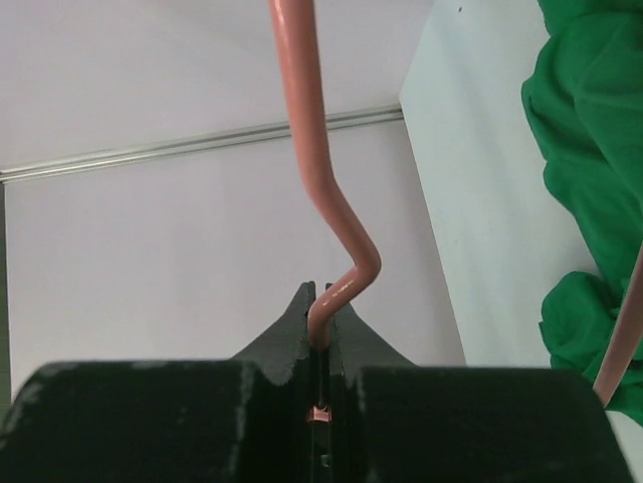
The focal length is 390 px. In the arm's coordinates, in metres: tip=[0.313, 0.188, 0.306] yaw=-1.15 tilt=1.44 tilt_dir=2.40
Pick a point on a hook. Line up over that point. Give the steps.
Hook: pixel (302, 49)
Going straight down, the gripper lands: right of the picture
Gap right in the picture ~ -0.022 m
Gap up in the picture ~ 0.097 m
Picture right, in the arm's axes = (cos(yaw), sin(yaw)) = (cos(-1.15), sin(-1.15)) = (0.408, -0.913)
Picture up, in the arm's axes = (-sin(yaw), cos(yaw)) = (0.913, 0.408)
Move = gap right * picture right + gap up * picture up = -0.022 * (0.408, -0.913) + 0.097 * (0.913, 0.408) = (0.080, 0.060) m
Target = tip + move = (0.313, 0.188) + (0.080, 0.060) = (0.393, 0.248) m
Distance to move = sqrt(0.080**2 + 0.060**2) = 0.100 m
Already lined up (within 0.02 m)? 0.100 >= 0.02, so no
